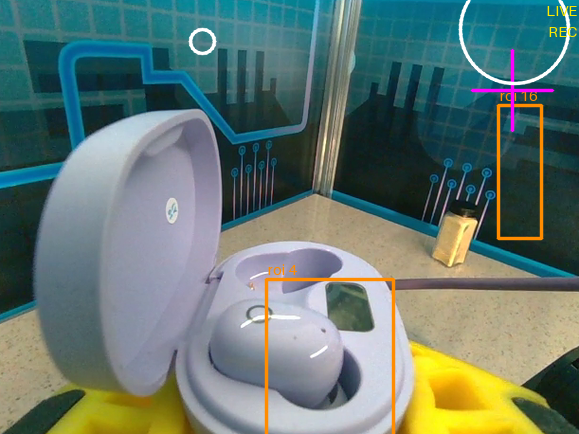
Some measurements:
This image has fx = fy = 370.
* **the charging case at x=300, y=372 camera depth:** 2.0 inches
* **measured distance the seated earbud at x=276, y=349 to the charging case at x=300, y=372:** 0.2 inches
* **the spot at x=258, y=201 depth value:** 30.2 inches
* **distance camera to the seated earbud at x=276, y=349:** 2.1 inches
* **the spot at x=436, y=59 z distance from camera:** 27.1 inches
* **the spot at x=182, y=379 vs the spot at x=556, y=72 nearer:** the spot at x=182, y=379
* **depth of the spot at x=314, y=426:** 1.8 inches
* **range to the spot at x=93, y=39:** 17.0 inches
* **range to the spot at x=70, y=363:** 1.8 inches
